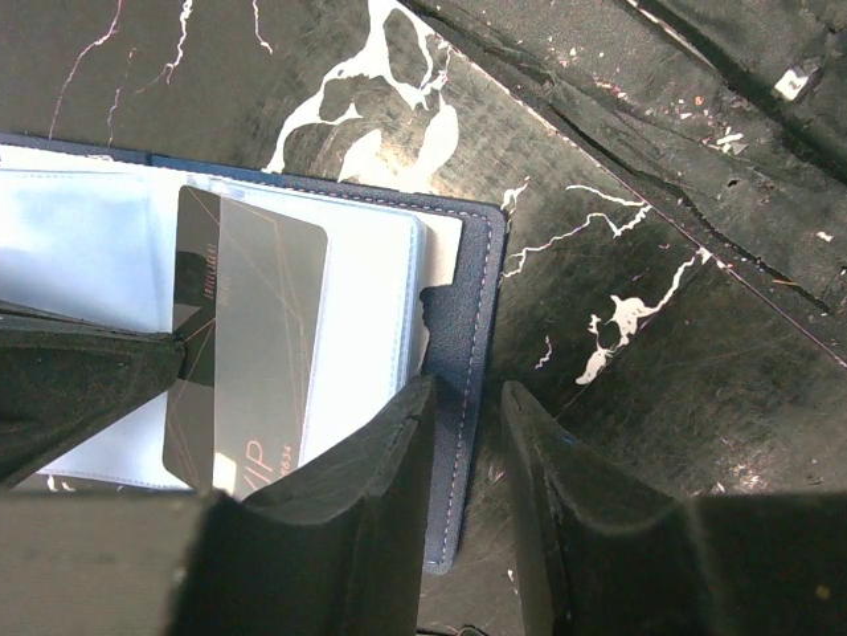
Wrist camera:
Which direction, right or left from the camera's perspective, does the black VIP card at (249, 265) travel if someone pushes it directly toward the wallet?
right

Imagine a barrier running down the right edge of the frame. Which would be nearer to it sideways, the wallet or the black VIP card at (249, 265)?
the wallet

